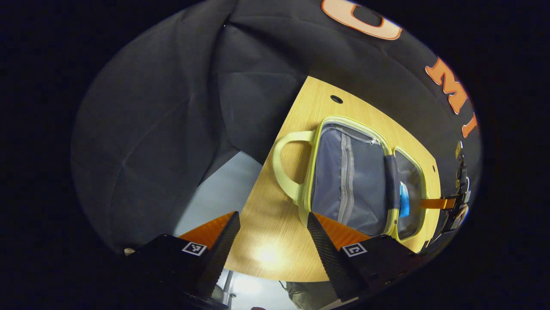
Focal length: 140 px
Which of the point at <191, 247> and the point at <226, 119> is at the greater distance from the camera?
the point at <226, 119>
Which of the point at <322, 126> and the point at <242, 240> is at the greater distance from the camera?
the point at <322, 126>
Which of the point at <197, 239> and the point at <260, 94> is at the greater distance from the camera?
the point at <260, 94>
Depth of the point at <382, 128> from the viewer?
approx. 442 mm
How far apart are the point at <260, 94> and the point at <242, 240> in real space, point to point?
approx. 676 mm
